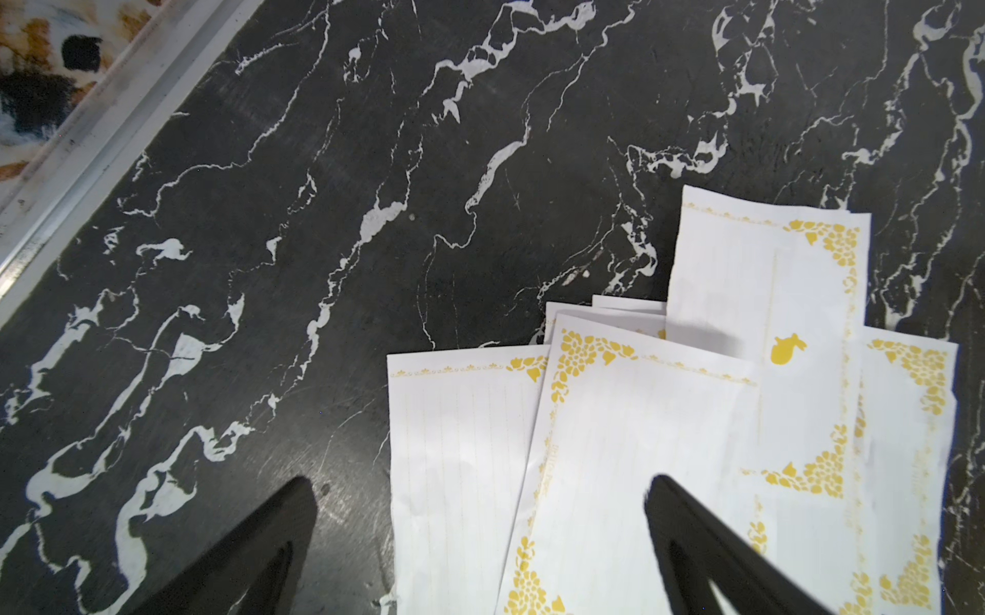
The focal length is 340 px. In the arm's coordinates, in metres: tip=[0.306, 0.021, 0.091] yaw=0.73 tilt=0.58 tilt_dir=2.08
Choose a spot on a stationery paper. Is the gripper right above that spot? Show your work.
Stationery paper: pixel (463, 395)
Where the gripper would land: (459, 422)
Error right in the picture ≈ 0.001 m
Error up in the picture ≈ 0.012 m
Picture right, in the arm's axes = (cos(yaw), sin(yaw)) = (cos(0.73), sin(0.73)) = (0.745, 0.667)
Picture up, in the arm's axes = (-sin(yaw), cos(yaw)) = (-0.667, 0.745)
Move = error right × picture right + error up × picture up = 0.001 × (0.745, 0.667) + 0.012 × (-0.667, 0.745) = (-0.007, 0.010) m
Goal = tip + move = (0.306, 0.021) + (-0.007, 0.010) = (0.299, 0.031) m
Distance to move = √((-0.007)² + 0.010²) = 0.012 m
Lined up (within 0.02 m)? 0.012 < 0.02, so yes
